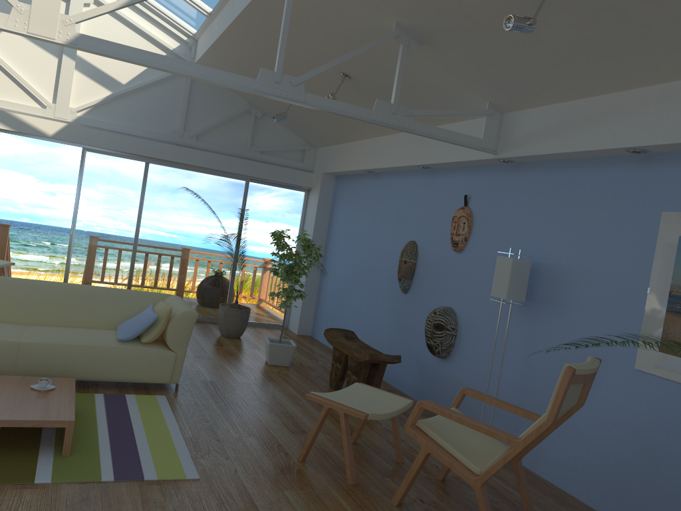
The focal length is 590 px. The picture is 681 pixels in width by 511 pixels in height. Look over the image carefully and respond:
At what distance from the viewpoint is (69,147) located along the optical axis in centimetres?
1289

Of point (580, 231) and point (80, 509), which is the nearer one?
point (80, 509)

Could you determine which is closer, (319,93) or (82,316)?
(82,316)

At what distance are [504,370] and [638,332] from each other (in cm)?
120

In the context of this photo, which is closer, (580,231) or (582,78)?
(582,78)

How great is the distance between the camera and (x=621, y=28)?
311cm

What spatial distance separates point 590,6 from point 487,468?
2443 mm

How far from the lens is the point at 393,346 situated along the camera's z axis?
19.8 feet

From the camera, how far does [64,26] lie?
10.9 ft

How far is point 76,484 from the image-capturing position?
291 cm

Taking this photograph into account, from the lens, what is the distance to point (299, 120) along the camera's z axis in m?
7.40

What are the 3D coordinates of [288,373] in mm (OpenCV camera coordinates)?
(-505, 1156, 5778)

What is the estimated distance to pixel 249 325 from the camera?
26.4 ft

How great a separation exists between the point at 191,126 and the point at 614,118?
17.6ft

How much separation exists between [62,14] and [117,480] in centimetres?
255

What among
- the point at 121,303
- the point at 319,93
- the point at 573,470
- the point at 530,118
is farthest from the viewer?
the point at 319,93

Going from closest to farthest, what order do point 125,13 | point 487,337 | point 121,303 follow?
point 487,337
point 121,303
point 125,13

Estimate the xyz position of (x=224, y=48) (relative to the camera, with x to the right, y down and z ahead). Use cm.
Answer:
(-125, -223, 635)

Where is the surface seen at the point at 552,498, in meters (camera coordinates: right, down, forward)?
(1.33, 1.52, 3.70)

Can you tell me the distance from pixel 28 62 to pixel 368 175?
4.11 metres

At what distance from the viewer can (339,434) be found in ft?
14.0

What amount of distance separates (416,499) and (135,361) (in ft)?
7.65

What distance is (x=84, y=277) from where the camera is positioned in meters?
7.16
